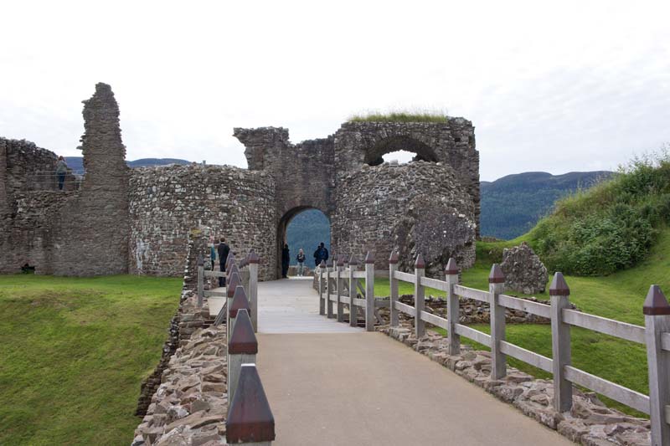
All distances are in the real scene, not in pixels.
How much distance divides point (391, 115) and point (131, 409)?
17.9 m

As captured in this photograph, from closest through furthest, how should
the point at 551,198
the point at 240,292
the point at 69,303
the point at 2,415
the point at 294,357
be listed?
the point at 240,292 → the point at 294,357 → the point at 2,415 → the point at 69,303 → the point at 551,198

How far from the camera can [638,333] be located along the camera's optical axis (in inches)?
176

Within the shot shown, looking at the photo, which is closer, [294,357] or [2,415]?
[294,357]

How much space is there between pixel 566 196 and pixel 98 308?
19027 millimetres

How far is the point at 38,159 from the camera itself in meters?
27.6

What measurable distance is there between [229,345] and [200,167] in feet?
68.2

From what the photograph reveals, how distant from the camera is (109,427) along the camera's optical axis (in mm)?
11766

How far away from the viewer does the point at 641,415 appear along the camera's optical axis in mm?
10484

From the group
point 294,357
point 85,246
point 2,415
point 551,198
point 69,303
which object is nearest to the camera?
point 294,357

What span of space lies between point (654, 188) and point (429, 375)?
19776 mm

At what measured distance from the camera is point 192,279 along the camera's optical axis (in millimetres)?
16781

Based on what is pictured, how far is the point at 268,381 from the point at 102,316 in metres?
11.2

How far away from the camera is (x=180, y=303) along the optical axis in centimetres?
1529

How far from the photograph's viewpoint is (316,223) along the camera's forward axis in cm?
5884

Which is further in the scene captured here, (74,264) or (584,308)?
(74,264)

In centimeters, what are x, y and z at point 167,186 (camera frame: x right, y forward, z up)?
(-626, 2386, 137)

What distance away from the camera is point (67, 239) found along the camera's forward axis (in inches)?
1017

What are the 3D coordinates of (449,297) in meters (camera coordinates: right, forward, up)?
(1.44, 8.05, -0.94)

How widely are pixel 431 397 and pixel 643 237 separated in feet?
57.8

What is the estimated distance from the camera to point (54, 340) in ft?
50.8

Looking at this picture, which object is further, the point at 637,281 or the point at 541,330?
the point at 637,281

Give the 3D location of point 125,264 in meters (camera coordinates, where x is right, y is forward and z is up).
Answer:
(-8.38, 25.56, -1.67)
